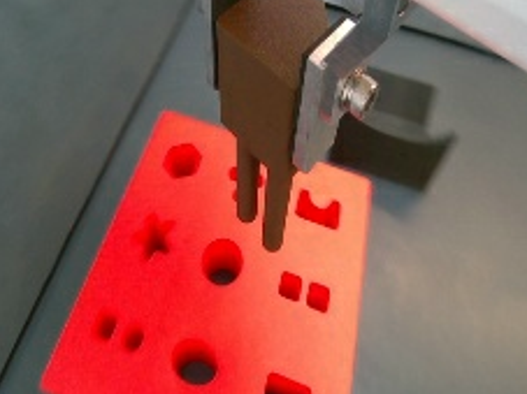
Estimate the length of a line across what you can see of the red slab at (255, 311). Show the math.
True size: about 22.6 cm
Edge pixels: (98, 259), (353, 345)
Apparent size = sqrt((353 - 98)^2 + (345 - 259)^2) = 269 px
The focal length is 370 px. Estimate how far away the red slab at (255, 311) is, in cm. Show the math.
Depth = focal length * true size / apparent size = 370 * 22.6 / 269 = 31.1 cm
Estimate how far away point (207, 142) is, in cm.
38.6
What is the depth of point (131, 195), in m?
0.353
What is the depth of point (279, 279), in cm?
32.0
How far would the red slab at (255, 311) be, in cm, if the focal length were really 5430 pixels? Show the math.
Depth = focal length * true size / apparent size = 5430 * 22.6 / 269 = 456.2 cm
